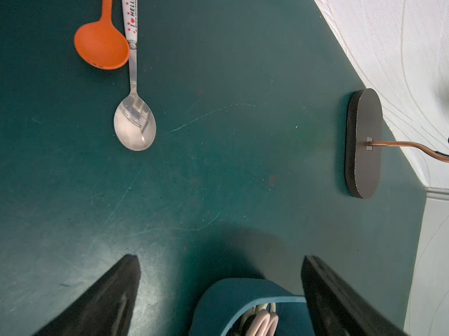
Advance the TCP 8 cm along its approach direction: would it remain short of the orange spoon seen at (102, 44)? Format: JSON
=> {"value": true}
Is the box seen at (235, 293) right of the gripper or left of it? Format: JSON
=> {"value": "right"}
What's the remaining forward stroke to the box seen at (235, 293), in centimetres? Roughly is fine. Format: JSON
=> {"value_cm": 6}
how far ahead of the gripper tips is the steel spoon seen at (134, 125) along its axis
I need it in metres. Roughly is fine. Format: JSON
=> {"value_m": 0.10}
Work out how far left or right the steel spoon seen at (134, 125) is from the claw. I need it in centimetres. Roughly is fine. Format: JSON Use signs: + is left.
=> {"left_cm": 8}
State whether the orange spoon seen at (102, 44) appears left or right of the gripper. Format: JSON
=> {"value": "left"}
